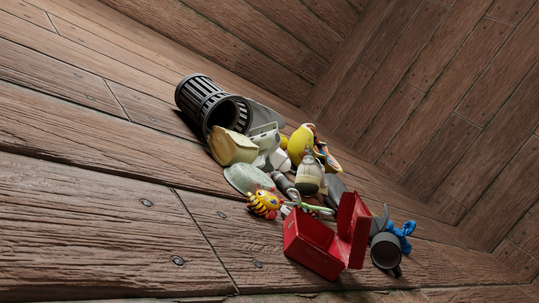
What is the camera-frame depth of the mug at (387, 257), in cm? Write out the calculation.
Opposite edges: (378, 233), (397, 277)
Actual span across the line of sight ≈ 13.0 cm
Span in pixels = √((397 − 378)² + (277 − 233)²) = 48 px
Focal length ≈ 390 px
Distance from the camera = focal length × actual span ÷ span in pixels = 390 × 13.0 ÷ 48 = 105.6 cm
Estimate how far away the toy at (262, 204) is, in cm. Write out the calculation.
Opposite edges: (245, 194), (277, 213)
Actual span across the line of sight ≈ 8.4 cm
Span in pixels = √((277 − 245)² + (213 − 194)²) = 37 px
Distance from the camera = focal length × actual span ÷ span in pixels = 390 × 8.4 ÷ 37 = 88.5 cm
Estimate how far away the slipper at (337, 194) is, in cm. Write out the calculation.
Opposite edges: (325, 177), (378, 231)
Actual span across the line of sight ≈ 24.1 cm
Span in pixels = √((378 − 325)² + (231 − 177)²) = 76 px
Distance from the camera = focal length × actual span ÷ span in pixels = 390 × 24.1 ÷ 76 = 123.7 cm
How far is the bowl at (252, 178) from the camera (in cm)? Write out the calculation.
Opposite edges: (226, 180), (270, 177)
Actual span across the line of sight ≈ 11.3 cm
Span in pixels = √((270 − 226)² + (180 − 177)²) = 44 px
Distance from the camera = focal length × actual span ÷ span in pixels = 390 × 11.3 ÷ 44 = 100.2 cm
